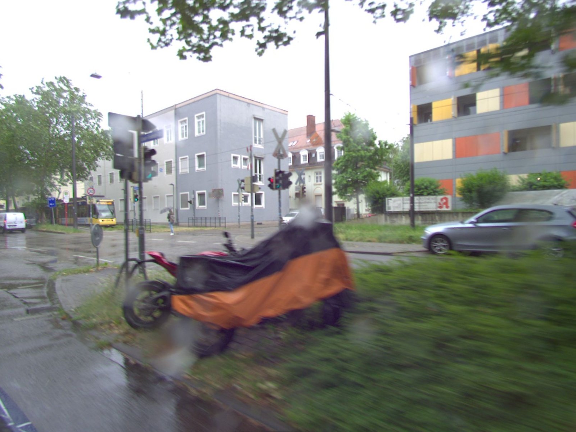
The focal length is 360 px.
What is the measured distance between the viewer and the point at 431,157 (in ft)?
86.3

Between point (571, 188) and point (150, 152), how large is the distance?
40170 millimetres

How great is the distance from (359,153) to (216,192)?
49.1 feet

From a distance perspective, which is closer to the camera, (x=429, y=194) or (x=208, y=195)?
(x=429, y=194)

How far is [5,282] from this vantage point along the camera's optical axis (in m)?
8.22

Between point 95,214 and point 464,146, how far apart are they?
33.5m

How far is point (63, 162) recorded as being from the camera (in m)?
39.2

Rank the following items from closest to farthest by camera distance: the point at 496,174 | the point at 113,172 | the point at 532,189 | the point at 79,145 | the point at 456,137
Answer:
the point at 532,189, the point at 496,174, the point at 456,137, the point at 79,145, the point at 113,172

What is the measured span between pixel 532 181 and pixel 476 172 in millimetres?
5572

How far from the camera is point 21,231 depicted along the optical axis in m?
31.0

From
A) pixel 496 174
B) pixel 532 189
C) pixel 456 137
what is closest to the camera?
pixel 532 189

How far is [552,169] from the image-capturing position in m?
21.9

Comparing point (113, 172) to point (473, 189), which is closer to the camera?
point (473, 189)

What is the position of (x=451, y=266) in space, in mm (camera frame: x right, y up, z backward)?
(4719, -1407, -10513)

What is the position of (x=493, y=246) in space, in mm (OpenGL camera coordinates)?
(5554, -804, -9872)

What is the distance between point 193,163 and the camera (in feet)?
124

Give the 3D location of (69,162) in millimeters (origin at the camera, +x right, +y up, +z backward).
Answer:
(-23726, 5626, -38401)

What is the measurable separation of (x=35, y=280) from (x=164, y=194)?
34143 millimetres

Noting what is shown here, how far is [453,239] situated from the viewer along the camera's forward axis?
34.8 feet

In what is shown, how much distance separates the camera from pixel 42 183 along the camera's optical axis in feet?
118

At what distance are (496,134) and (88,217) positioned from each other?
121ft

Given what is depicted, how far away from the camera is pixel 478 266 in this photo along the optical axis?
10.0 meters

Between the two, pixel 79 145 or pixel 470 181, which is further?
pixel 79 145
